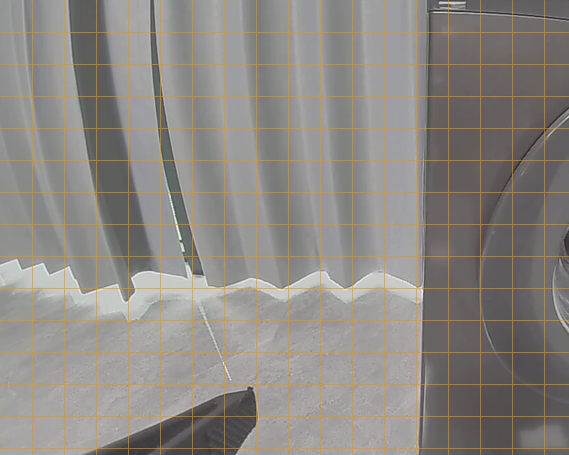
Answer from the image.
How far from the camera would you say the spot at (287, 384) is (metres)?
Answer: 0.818
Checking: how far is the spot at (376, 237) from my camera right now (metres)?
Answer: 1.006
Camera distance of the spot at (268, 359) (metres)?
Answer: 0.910
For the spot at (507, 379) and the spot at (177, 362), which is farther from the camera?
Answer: spot at (177, 362)
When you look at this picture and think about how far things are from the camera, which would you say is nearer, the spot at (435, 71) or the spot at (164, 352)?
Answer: spot at (435, 71)
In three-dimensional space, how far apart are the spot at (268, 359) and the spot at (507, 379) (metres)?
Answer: 0.624
